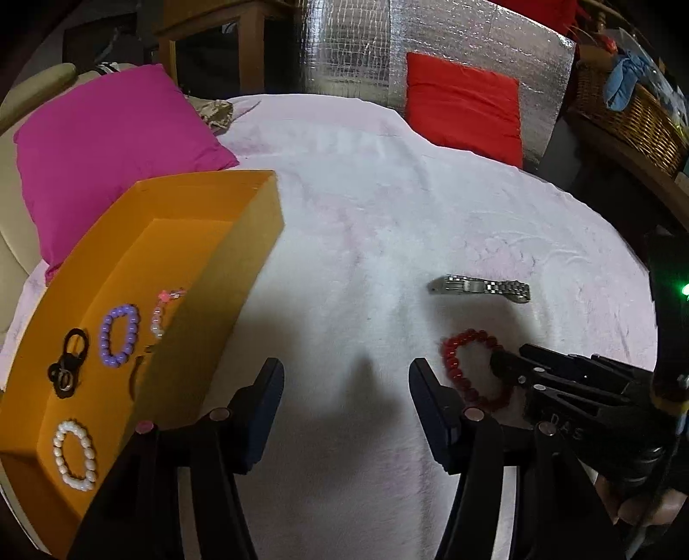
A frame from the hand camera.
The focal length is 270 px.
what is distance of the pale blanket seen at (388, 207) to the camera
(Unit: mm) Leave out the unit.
294
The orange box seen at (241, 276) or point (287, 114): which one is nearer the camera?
orange box seen at (241, 276)
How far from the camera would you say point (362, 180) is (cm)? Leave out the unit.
34.1
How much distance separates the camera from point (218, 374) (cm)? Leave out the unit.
15.9
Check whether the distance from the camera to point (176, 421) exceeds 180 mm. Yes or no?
No
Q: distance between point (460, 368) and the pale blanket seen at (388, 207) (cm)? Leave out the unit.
20.0
